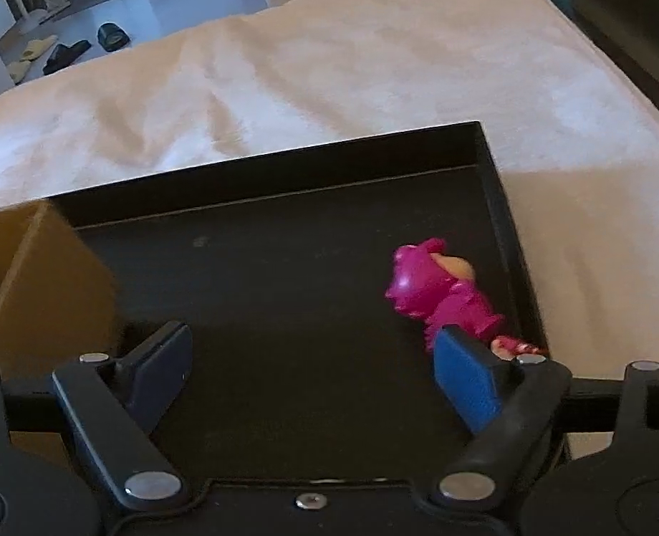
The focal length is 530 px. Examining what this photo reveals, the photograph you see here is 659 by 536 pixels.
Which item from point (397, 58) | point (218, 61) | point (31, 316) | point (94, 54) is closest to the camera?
point (31, 316)

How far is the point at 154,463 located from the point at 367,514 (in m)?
0.027

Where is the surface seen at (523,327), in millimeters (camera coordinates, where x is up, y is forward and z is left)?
(-29, 239, -90)

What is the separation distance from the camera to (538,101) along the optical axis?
359 mm

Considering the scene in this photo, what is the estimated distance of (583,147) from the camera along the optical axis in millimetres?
315

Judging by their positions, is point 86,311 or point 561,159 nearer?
point 86,311

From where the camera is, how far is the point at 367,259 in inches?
11.54

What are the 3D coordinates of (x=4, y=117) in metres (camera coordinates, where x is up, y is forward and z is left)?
(0.188, 0.591, 0.429)

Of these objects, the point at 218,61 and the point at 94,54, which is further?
the point at 94,54

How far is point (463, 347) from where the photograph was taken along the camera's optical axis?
0.377 feet

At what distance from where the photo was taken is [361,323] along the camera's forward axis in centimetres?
26.8

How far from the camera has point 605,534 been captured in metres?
0.049

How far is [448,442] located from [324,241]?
13.9 centimetres

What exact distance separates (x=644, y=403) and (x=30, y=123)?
2.144ft

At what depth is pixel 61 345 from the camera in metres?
0.222

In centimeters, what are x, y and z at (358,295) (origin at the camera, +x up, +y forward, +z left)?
(-1.4, 27.9, -1.5)

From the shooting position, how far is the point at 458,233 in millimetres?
291

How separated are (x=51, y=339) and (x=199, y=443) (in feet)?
0.275

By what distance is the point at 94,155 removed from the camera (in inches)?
17.93

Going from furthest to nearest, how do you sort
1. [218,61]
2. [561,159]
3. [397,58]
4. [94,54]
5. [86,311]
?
[94,54]
[218,61]
[397,58]
[561,159]
[86,311]

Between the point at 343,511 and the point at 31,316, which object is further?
the point at 31,316

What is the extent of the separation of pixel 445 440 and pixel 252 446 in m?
0.086

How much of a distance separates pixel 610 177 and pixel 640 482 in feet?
0.927
